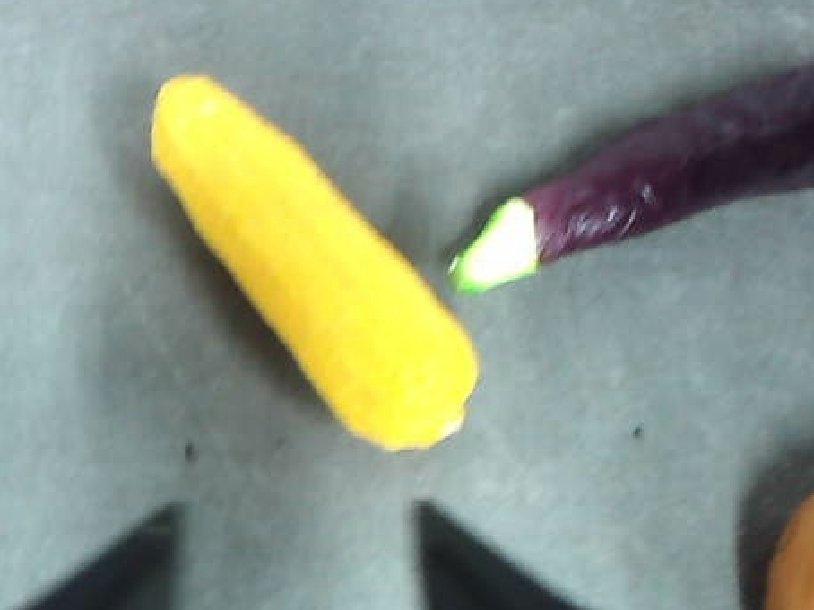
- end effector tip to the purple eggplant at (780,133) distance: 22.4 cm
